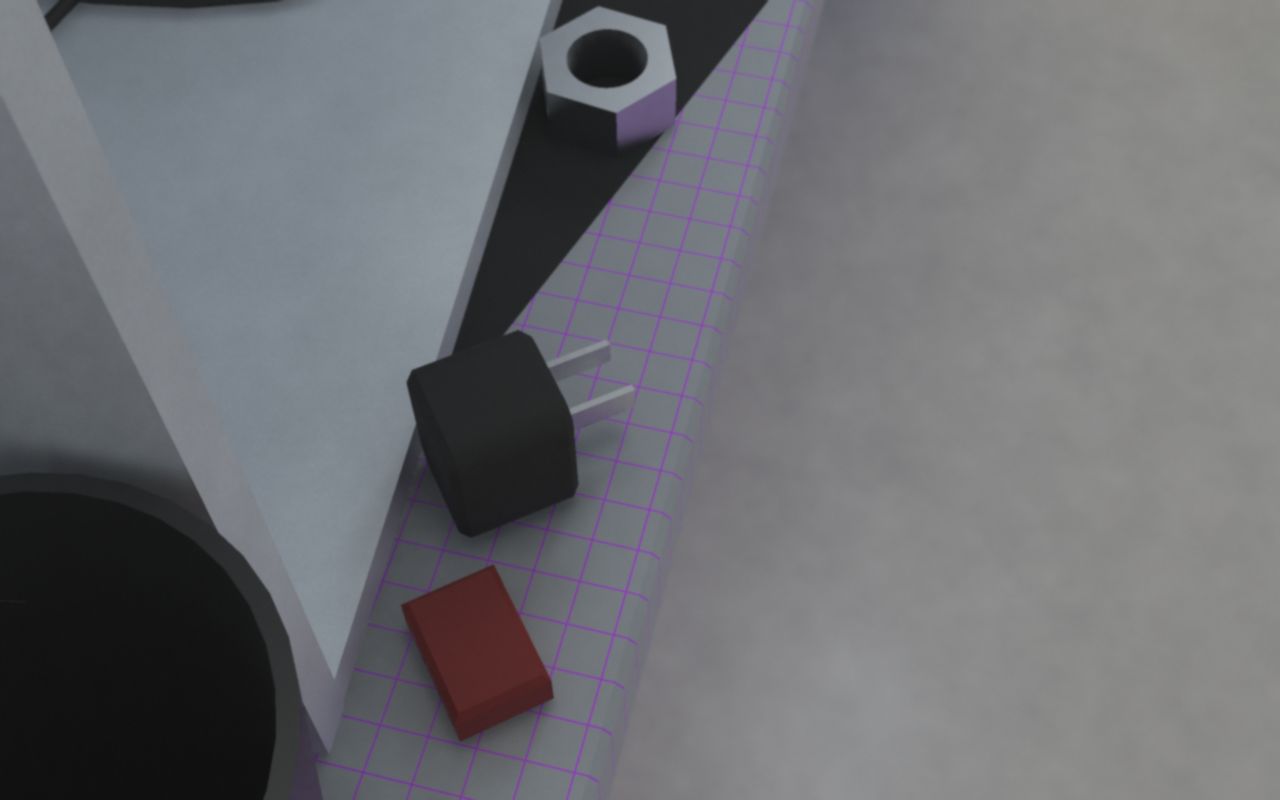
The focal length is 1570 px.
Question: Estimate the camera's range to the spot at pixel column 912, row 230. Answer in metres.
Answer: About 1.477m.

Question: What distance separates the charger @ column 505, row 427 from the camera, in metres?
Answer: About 0.313m.

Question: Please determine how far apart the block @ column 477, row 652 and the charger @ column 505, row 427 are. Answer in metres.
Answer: About 0.045m.

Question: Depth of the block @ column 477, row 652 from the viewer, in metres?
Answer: About 0.312m.

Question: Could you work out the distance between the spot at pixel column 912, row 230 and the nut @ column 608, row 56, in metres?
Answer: About 1.105m.

